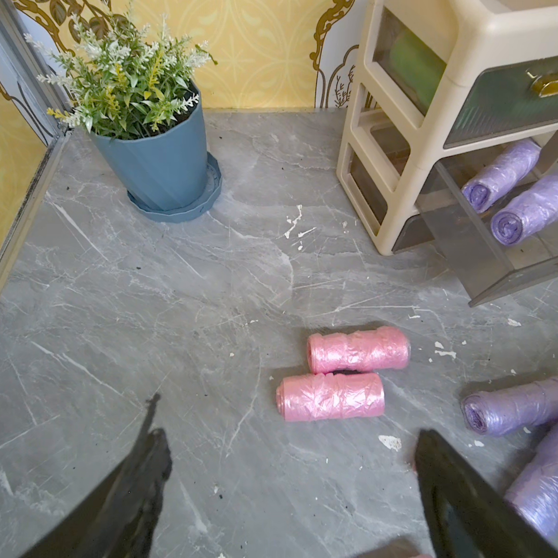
**Going to the pink roll at pixel x=365, y=351 after the lilac roll at pixel x=538, y=206, would the gripper head left or right?
[A] left
[B] right**
A

**If you cut out the lilac roll at pixel x=538, y=206 and the pink roll at pixel x=365, y=351 and pasted them in a row keeping their left-to-right order, which would be leftmost, the lilac roll at pixel x=538, y=206 or the pink roll at pixel x=365, y=351?
[A] the lilac roll
[B] the pink roll**
B

**Turning the photo upside down by spinning it 180 degrees, on which side would the top drawer at pixel x=541, y=91 appear, right or left?
[A] left
[B] right**
A

